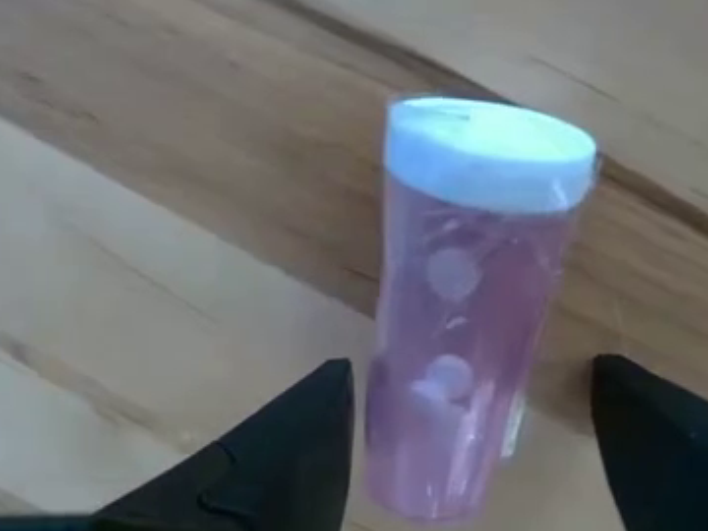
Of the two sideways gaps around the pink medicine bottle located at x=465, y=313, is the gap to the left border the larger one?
yes
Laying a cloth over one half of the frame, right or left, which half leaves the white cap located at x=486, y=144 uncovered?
left
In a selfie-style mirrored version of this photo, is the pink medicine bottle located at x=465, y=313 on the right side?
no
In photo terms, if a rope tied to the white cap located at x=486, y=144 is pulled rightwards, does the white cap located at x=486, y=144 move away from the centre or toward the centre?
away from the centre
